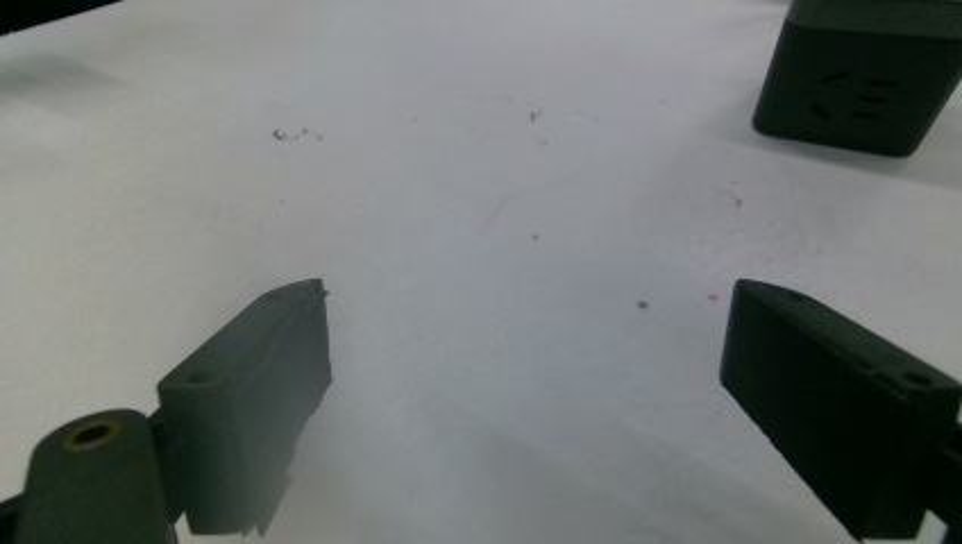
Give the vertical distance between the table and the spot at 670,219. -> 0.0 in
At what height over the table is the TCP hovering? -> 1.4 in
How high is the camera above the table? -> 4.8 in
